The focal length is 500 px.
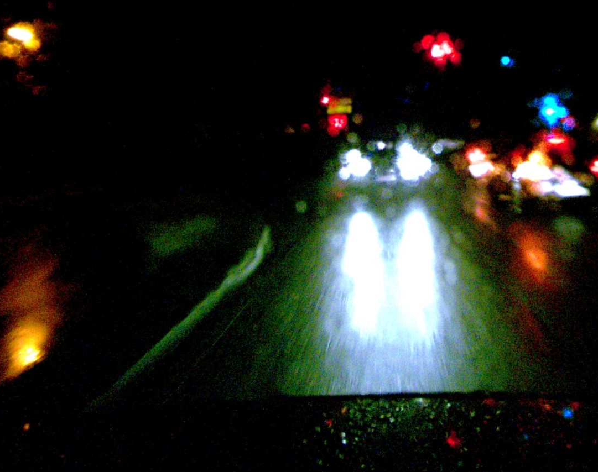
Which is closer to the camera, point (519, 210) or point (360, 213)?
point (519, 210)

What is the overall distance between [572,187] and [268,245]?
17.8ft

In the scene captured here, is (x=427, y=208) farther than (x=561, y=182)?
Yes

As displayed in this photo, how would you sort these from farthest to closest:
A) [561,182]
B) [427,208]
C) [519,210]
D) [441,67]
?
[441,67], [427,208], [519,210], [561,182]

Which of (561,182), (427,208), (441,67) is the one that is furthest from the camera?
(441,67)

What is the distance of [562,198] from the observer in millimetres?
8406

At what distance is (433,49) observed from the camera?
24323 millimetres

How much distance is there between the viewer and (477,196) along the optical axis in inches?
511

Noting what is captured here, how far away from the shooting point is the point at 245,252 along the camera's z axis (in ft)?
24.7

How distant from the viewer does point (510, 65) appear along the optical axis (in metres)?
24.1

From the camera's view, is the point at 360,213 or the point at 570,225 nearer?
the point at 570,225

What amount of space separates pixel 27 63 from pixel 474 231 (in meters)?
85.4

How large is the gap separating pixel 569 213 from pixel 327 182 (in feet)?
38.0

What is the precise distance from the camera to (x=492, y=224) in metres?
8.93

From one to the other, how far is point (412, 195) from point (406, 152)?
1.22 meters

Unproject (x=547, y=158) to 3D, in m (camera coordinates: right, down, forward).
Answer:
(4.52, -1.33, 8.46)

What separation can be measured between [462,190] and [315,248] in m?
7.97

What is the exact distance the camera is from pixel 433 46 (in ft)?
79.8

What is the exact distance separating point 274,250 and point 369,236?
1.65 metres

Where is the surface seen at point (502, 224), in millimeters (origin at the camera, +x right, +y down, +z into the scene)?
(3708, -151, 8829)

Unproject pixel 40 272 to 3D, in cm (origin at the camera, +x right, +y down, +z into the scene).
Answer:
(-323, 40, 736)

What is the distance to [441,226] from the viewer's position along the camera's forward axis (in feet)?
29.9

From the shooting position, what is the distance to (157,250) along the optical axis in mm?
7910
